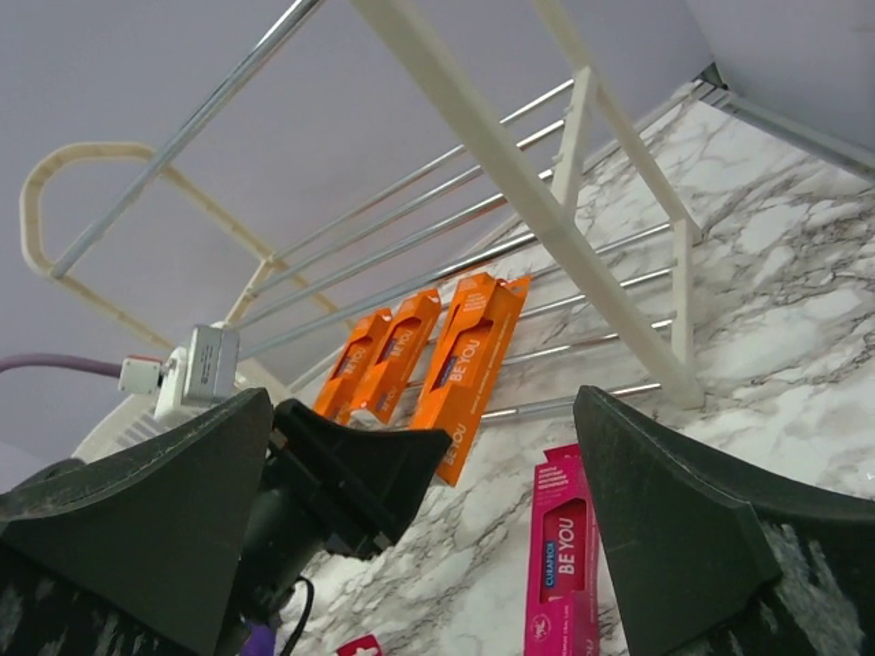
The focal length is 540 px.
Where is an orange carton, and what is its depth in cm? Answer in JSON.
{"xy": [487, 304], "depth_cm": 41.1}
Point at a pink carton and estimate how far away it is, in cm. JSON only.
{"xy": [563, 554], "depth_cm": 35.7}
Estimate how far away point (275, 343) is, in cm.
48.1
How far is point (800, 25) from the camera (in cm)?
46.7
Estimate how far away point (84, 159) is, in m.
0.508
